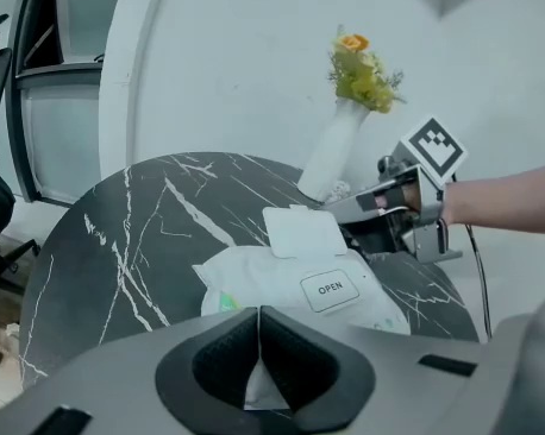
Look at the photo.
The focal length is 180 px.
What is the distance between the camera and the OPEN label at (330, 289) (centimetres)? Don't use digits.
Thirteen centimetres
how much further is the point at (93, 183) than the point at (155, 260) from the cam
(in centimetres) Don't use digits.
Thirty-five centimetres
If you measured from the camera, how much farther would the point at (162, 139) be than the point at (355, 205) (centimetres)? Don't use digits.
Thirty-two centimetres
Between the point at (155, 260) and the OPEN label at (330, 289), how far is it (centimetres)? Don't use digits.
Sixteen centimetres
Relative to the camera, is the point at (377, 94) nearer than the point at (190, 258)?
No
At what distance from the camera does the point at (99, 228) appear (centimetres)? Don't use digits.
Fifteen centimetres
What distance is there between the point at (162, 139) and the point at (355, 205) (centimetres)? Don't use digits.
Sixty-one centimetres
